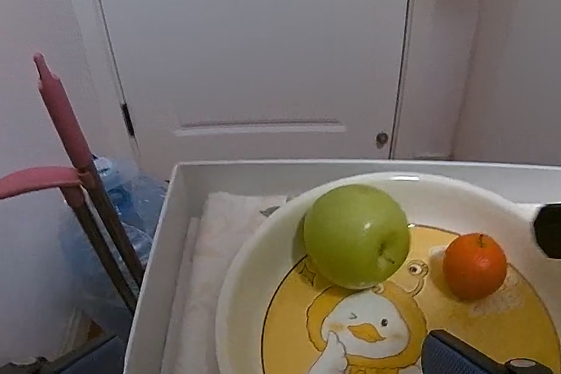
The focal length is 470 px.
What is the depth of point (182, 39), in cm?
108.9
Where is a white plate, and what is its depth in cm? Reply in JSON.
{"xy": [242, 297], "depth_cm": 22.2}
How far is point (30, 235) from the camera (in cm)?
87.2
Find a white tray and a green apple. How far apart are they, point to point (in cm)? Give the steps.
White tray: pixel (154, 297), depth ≈ 22.0 cm
Green apple: pixel (357, 235), depth ≈ 21.7 cm
Difference across the image ≈ 10.2 cm
Depth difference = 22.0 − 21.7 = 0.3 cm
Straight-line distance = √(difference across the image² + depth difference²) = √(10.2² + 0.3²) = 10.2 cm
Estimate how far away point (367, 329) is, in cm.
23.3
